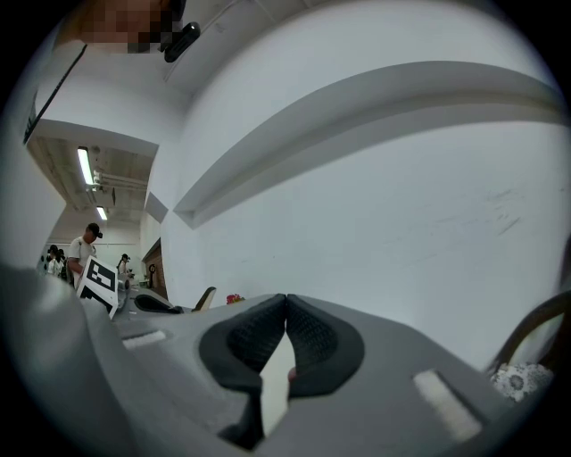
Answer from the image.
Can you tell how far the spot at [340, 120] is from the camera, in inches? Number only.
16.2
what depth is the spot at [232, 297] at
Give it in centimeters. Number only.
52.3
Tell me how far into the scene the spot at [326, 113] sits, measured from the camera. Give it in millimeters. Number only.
379
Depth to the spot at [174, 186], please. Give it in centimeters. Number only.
84.8
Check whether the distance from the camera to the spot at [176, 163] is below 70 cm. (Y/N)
N
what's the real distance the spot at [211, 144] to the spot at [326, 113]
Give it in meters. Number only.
0.539
